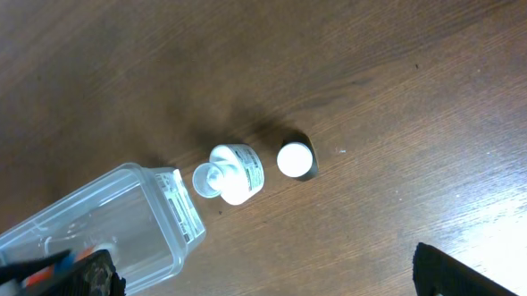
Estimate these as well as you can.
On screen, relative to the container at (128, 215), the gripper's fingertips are lower.
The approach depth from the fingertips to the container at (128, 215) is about 28.3 cm.
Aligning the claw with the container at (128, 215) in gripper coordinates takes 18.6 cm to the left and 18.1 cm down.
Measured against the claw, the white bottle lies left.
